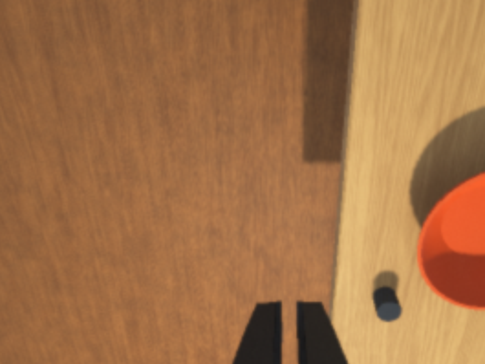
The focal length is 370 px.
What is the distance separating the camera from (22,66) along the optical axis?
100.2 cm

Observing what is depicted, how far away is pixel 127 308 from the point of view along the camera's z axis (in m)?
1.28

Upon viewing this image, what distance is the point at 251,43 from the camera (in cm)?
89.0

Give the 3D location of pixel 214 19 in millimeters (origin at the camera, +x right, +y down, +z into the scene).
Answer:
(-55, -380, 883)

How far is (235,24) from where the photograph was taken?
0.88 m

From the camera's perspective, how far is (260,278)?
115.9cm

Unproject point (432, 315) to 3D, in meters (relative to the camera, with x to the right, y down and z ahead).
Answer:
(0.181, 0.126, 0.321)

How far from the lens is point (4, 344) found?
4.696 feet

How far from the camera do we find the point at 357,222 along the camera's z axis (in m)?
0.29

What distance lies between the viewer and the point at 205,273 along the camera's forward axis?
1.18m

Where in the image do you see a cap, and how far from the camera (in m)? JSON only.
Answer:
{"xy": [387, 304], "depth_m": 0.298}
